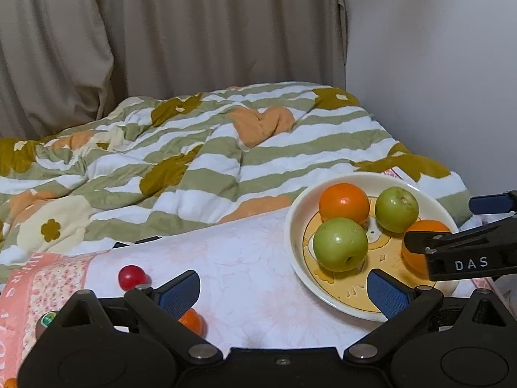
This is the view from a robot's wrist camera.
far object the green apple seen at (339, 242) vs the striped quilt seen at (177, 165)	the striped quilt
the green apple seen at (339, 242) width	2.0 inches
